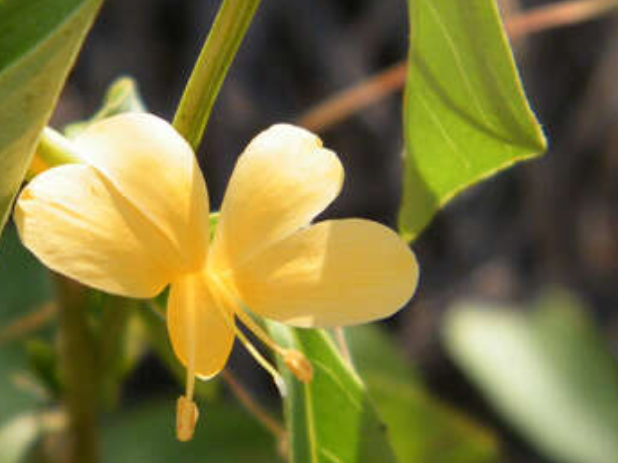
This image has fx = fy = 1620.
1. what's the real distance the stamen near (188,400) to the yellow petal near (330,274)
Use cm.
Somewhere around 1.7 cm.
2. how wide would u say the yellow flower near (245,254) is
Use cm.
Looks like 3.5 cm.
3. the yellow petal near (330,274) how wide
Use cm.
Around 0.9 cm across.
